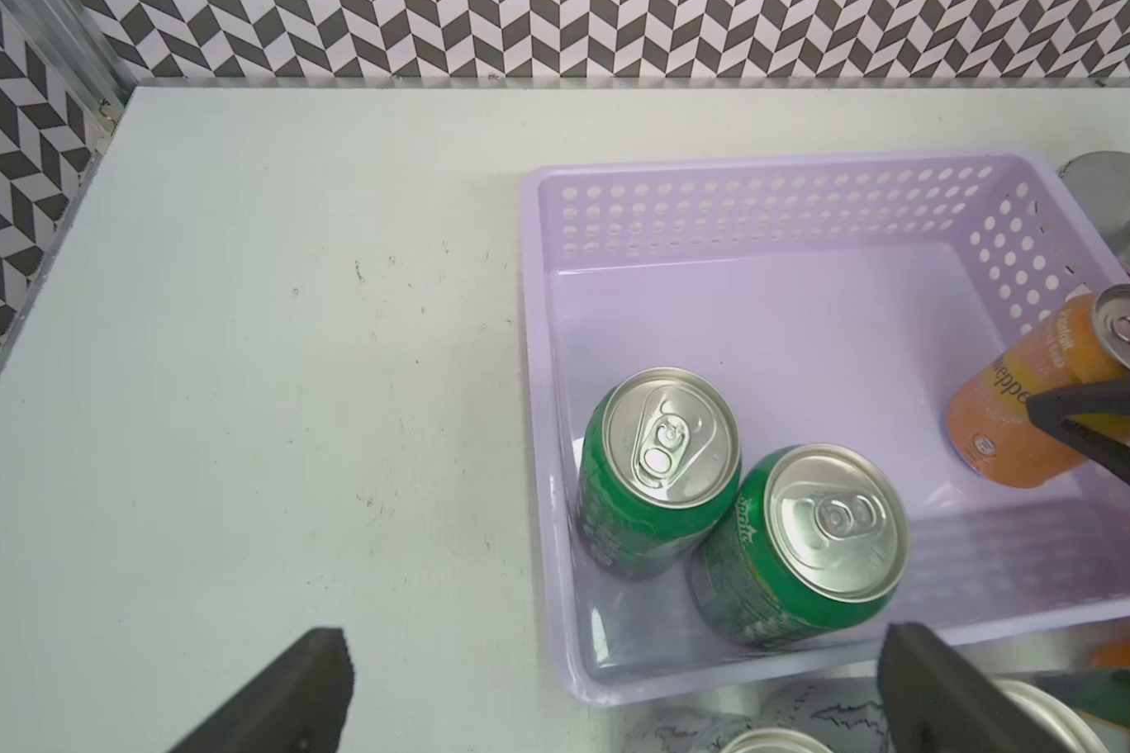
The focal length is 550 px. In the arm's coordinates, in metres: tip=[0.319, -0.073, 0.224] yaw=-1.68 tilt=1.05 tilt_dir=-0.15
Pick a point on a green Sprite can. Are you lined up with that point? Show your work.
Green Sprite can: at (658, 466)
Going straight down, the gripper lands at: (558, 675)
Offset right in the image ~ 0.035 m
Offset up in the image ~ 0.063 m
Image right, in the arm's axes = (cos(yaw), sin(yaw)) = (cos(-1.68), sin(-1.68)) = (-0.109, -0.994)
Image up, in the arm's axes = (-sin(yaw), cos(yaw)) = (0.994, -0.109)
Move = offset right * image right + offset up * image up = 0.035 * (-0.109, -0.994) + 0.063 * (0.994, -0.109) = (0.059, -0.042) m
New position = tip + move = (0.319, -0.073) + (0.059, -0.042) = (0.378, -0.115) m
Distance to move = sqrt(0.059**2 + (-0.042)**2) = 0.072 m
Lined up (within 0.02 m)? 0.072 >= 0.02, so no
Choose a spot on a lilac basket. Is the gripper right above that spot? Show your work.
Lilac basket: at (829, 280)
Going straight down, the gripper lands at: (558, 675)
Offset right in the image ~ 0.192 m
Offset up in the image ~ 0.233 m
Image right, in the arm's axes = (cos(yaw), sin(yaw)) = (cos(-1.68), sin(-1.68)) = (-0.109, -0.994)
Image up, in the arm's axes = (-sin(yaw), cos(yaw)) = (0.994, -0.109)
Move = offset right * image right + offset up * image up = 0.192 * (-0.109, -0.994) + 0.233 * (0.994, -0.109) = (0.211, -0.216) m
New position = tip + move = (0.319, -0.073) + (0.211, -0.216) = (0.530, -0.289) m
Distance to move = sqrt(0.211**2 + (-0.216)**2) = 0.302 m
Lined up (within 0.02 m)? 0.302 >= 0.02, so no
